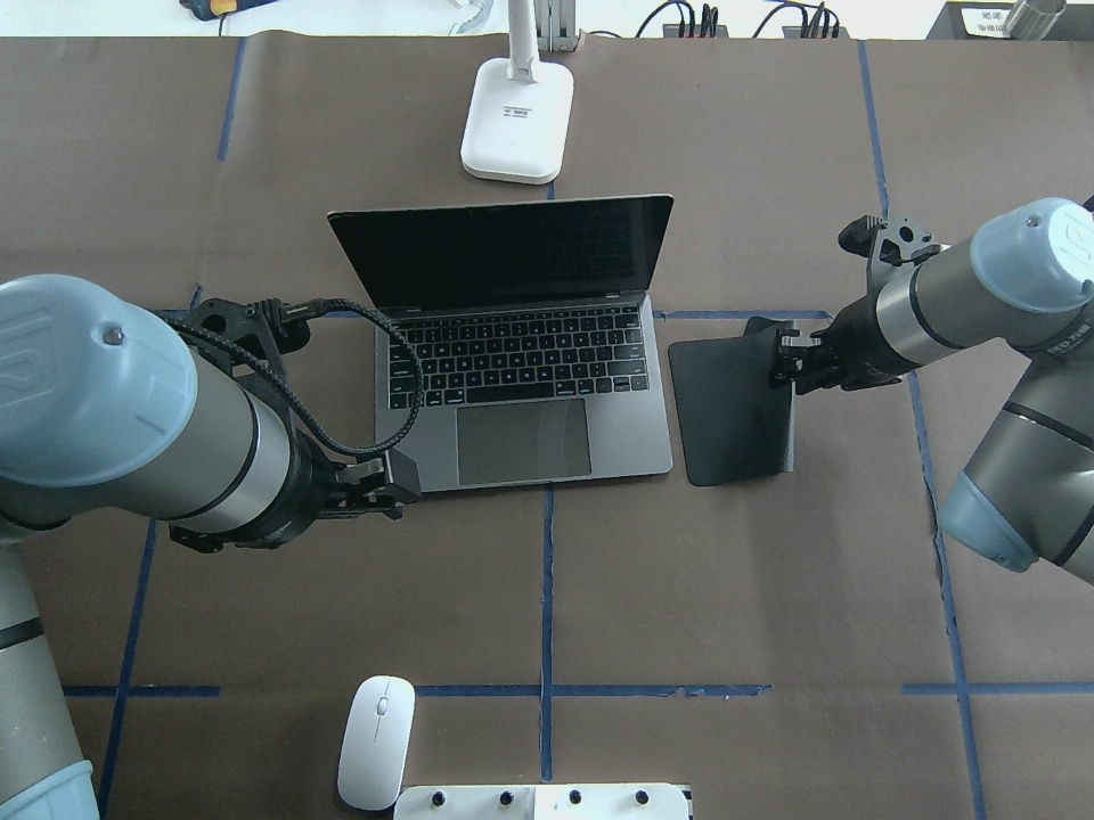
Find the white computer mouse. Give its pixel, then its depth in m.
(380, 722), 0.718 m
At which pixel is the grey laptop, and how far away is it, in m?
(545, 317), 0.889 m
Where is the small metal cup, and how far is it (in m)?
(1033, 19), 1.077 m
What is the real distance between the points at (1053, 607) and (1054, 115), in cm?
61.7
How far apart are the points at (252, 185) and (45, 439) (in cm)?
76.0
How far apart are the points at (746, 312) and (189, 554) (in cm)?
64.1
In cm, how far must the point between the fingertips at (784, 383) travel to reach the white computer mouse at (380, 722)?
51.2
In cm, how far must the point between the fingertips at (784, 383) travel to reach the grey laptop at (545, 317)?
26.9
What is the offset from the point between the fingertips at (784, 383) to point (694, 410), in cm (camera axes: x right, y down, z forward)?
-8.8, 2.8, 3.0
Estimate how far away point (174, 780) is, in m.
0.73
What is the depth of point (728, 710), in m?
0.75
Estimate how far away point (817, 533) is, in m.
0.82
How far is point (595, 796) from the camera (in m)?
0.71
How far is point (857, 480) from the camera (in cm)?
83.2
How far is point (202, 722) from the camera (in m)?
0.74
